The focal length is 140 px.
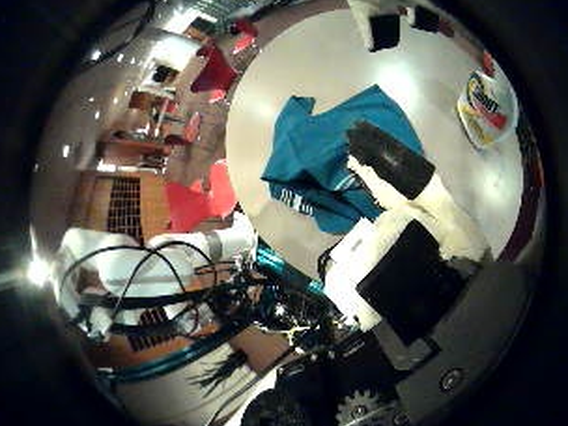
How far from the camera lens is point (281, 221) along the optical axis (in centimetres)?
33.1

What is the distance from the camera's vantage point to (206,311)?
397mm

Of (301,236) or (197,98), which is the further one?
(197,98)

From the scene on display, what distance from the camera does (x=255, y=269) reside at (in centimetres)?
50.3

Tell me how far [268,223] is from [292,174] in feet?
0.667

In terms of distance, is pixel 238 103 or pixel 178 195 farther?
pixel 178 195

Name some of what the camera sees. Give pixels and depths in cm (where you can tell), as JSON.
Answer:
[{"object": "bottle", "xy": [486, 109]}, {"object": "cloth", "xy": [324, 152], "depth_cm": 16.8}]

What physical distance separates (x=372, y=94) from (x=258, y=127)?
0.302 m

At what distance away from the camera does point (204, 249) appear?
34.9 centimetres

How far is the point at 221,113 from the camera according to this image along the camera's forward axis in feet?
5.852

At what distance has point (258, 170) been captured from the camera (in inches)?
14.48

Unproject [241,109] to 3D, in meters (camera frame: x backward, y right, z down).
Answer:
(-0.413, -0.148, -0.359)

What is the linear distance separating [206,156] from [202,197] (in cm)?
124.4

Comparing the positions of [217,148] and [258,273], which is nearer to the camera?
[258,273]

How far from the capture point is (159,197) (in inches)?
111.03

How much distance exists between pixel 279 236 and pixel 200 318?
40.1cm

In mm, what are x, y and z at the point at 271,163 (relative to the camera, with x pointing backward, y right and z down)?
(-187, -17, -67)

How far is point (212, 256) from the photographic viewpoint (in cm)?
36.7
